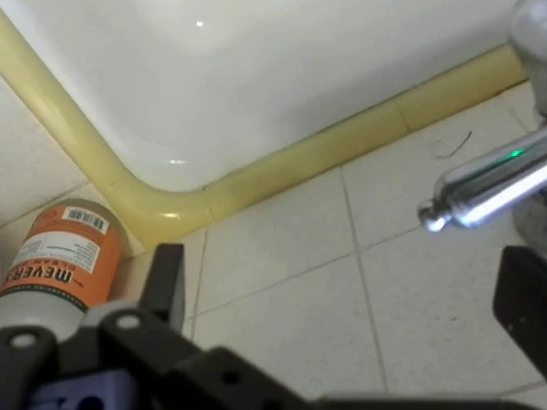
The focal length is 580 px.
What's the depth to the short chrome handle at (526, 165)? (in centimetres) 18.4 centimetres
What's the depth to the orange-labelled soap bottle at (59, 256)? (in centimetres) 35.9 centimetres
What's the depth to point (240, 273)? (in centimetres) 37.0 centimetres
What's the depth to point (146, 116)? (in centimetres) 43.4 centimetres
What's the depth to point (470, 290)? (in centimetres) 27.7 centimetres
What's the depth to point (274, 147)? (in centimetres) 42.5 centimetres
